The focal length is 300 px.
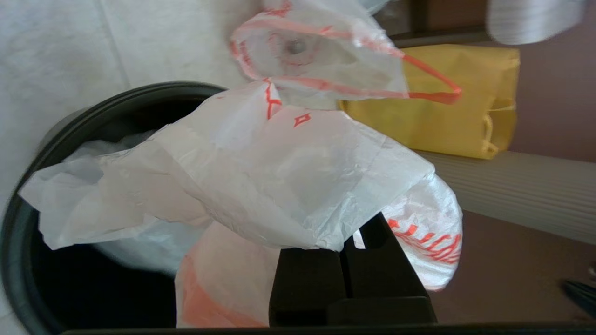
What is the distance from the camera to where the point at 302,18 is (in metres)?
0.409

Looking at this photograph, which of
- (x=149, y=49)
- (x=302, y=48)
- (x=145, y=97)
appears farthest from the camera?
(x=302, y=48)

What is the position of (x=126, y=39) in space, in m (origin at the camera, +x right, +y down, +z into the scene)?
(-0.241, -0.184, 0.423)

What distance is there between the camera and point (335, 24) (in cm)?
36.8

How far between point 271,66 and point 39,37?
32.0cm

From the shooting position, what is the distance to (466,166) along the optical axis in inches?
26.25

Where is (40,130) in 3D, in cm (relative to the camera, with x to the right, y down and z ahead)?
(-32.9, -5.1, 38.5)

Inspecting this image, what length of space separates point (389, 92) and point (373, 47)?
0.067 metres

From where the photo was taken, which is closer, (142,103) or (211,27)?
(142,103)

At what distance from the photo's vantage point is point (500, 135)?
656 mm

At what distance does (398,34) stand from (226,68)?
501 millimetres

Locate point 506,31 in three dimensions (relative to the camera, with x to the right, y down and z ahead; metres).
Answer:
(0.310, -0.206, 0.446)

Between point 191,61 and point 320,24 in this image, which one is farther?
point 191,61

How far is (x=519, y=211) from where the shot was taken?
1.984 feet

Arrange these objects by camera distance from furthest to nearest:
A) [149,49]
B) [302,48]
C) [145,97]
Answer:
[302,48] → [149,49] → [145,97]

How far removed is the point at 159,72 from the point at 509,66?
0.554m

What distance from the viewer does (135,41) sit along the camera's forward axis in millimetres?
432

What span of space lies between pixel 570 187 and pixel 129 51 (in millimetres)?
760

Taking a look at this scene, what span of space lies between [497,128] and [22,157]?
834 millimetres

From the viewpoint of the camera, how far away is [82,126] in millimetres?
197

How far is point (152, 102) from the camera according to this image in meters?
0.221

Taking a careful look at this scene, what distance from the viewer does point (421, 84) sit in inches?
24.41
